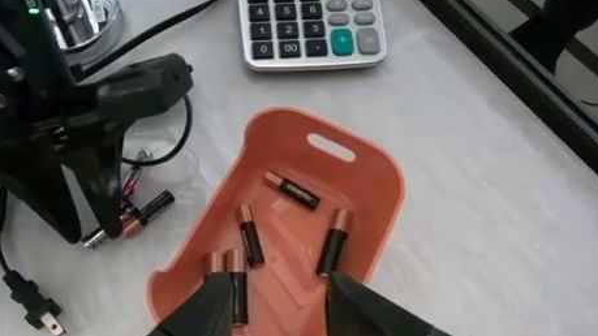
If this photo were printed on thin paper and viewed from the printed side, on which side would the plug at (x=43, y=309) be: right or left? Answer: left
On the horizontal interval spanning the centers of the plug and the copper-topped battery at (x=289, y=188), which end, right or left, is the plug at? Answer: left
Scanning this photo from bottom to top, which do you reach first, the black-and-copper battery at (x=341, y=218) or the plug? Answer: the plug
